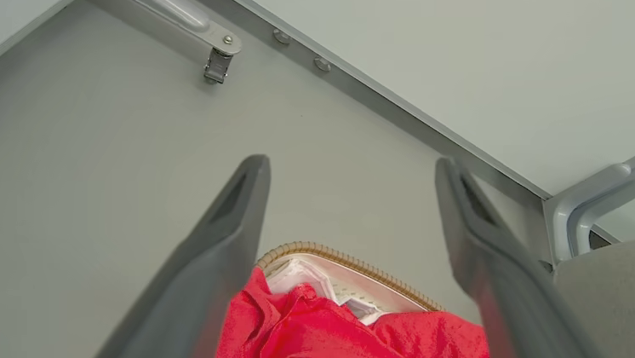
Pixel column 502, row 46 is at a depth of 63.2 centimeters.
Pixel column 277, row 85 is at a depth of 72.8 centimeters.
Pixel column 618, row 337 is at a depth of 53.2 centimeters.
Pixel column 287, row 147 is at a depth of 67.7 centimeters.
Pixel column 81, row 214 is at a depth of 49.0 centimeters.
